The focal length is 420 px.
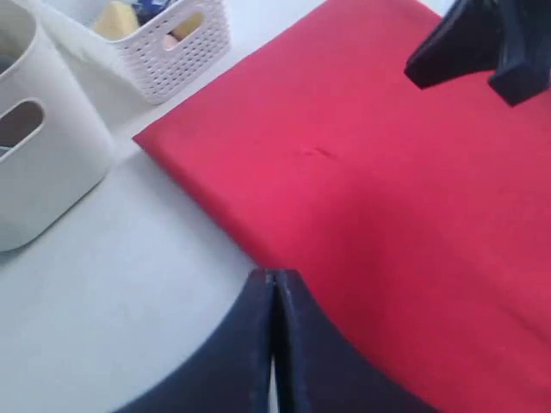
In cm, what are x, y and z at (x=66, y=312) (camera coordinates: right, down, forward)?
(-16.4, 9.9, 33.9)

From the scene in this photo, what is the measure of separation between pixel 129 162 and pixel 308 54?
22.1 cm

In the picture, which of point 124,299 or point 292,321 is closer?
point 292,321

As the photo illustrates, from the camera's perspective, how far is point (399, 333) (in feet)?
0.950

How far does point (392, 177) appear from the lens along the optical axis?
0.359 meters

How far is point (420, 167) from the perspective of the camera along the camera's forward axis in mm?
360

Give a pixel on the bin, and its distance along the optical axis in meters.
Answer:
(44, 163), 0.347 meters

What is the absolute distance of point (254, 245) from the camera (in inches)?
13.48

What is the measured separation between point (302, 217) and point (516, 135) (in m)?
0.195

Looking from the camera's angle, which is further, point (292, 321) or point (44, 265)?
point (44, 265)

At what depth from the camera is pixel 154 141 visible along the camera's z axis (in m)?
0.416

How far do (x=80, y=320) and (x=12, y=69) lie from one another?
191mm

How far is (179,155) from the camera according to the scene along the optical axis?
1.322 ft

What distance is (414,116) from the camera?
0.391m

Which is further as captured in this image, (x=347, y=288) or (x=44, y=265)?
(x=44, y=265)

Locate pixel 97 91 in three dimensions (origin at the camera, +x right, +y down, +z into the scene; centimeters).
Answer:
(-20.4, -11.1, 49.4)

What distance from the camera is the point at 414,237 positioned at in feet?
1.071

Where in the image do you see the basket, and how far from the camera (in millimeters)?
[173,44], 453 millimeters

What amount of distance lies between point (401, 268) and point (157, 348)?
188mm
